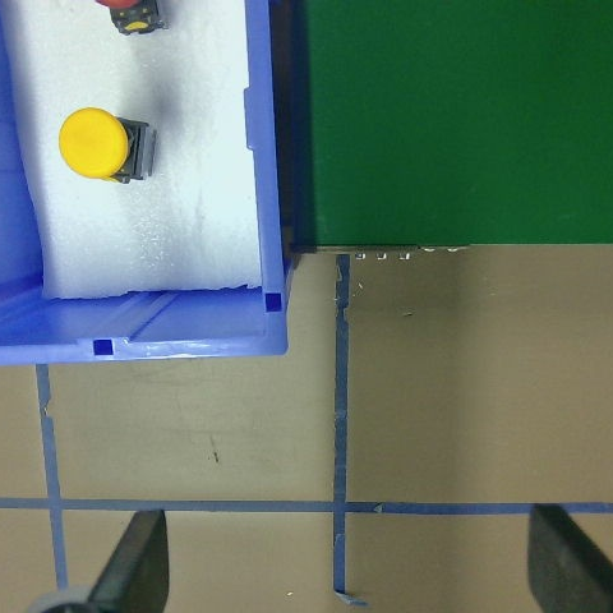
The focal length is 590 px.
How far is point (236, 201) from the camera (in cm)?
39.6
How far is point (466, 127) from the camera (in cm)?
34.9
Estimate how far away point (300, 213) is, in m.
0.362
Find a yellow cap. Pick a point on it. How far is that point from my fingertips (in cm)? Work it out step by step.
Where the fingertips would meet: pixel (343, 521), depth ~ 16.0 cm
Yellow cap: pixel (93, 141), depth ~ 31.9 cm
Ahead = object depth - fingertip depth = 31.9 - 16.0 = 15.9 cm
Right of the fingertips ~ -12.2 cm
Down from the fingertips ~ -14.8 cm
Distance = sqrt(ahead**2 + right**2 + down**2) = sqrt(15.9**2 + (-12.2)**2 + (-14.8)**2) = 24.9 cm
